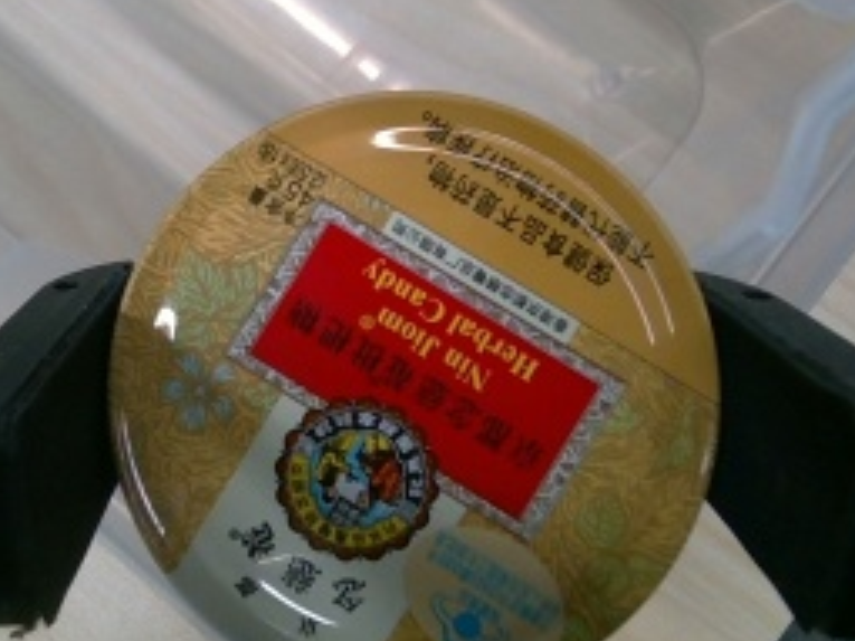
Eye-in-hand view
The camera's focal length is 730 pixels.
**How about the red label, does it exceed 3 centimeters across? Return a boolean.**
False

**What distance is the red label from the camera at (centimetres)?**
7.9 centimeters

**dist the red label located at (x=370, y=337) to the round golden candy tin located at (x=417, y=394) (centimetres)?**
0.8 centimeters

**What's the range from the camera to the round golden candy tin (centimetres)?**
7.8 centimeters

